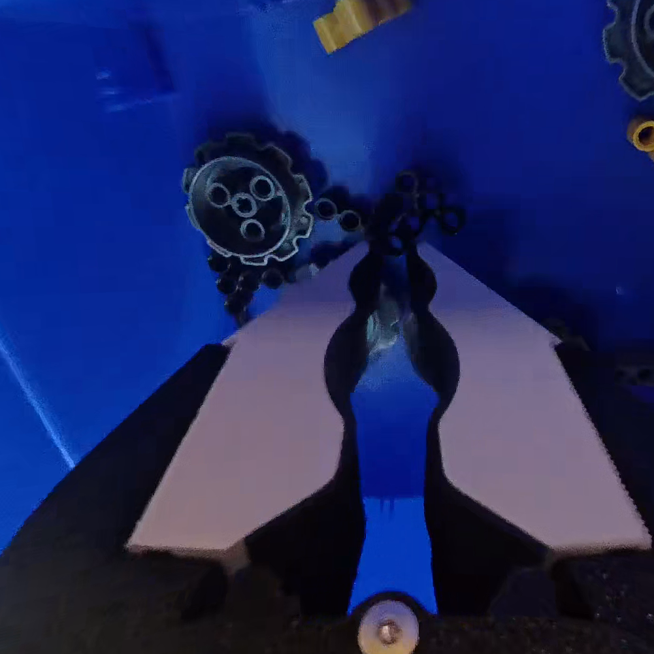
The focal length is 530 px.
Question: The black toothed wheel located at (x=245, y=197): how much farther than the yellow block located at (x=363, y=12)? Round it. Don't use digits.
Answer: Four centimetres

Question: The blue bin located at (x=14, y=161): how much farther than the surface at (x=205, y=504)? Round it. Don't use digits.
Answer: Five centimetres

Question: The surface at (x=179, y=56): how much farther than the surface at (x=65, y=632)? Round it. Don't use digits.
Answer: Nine centimetres

Question: From the camera, how far is the surface at (x=400, y=117)? Round it. Don't use digits.
Answer: Fourteen centimetres

Question: depth of the surface at (x=123, y=375)
Round it. Don't use digits.
Answer: Fifteen centimetres

